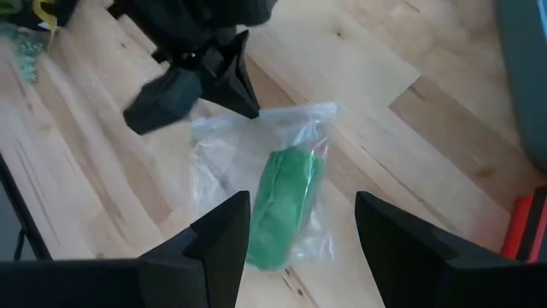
How far should the hand move laterally to line up with the bandage at pixel (283, 205)? (Unit: centimetres)
Left by 0.6 cm.
Robot, how far forward along the tool axis is the bandage at pixel (283, 205) from your fingertips? (Unit: centimetres)
Approximately 10.4 cm.
Robot, how far up or down in your own frame do you need to shift to line up with the bandage at pixel (283, 205)? (Unit: centimetres)
Down by 6.4 cm.
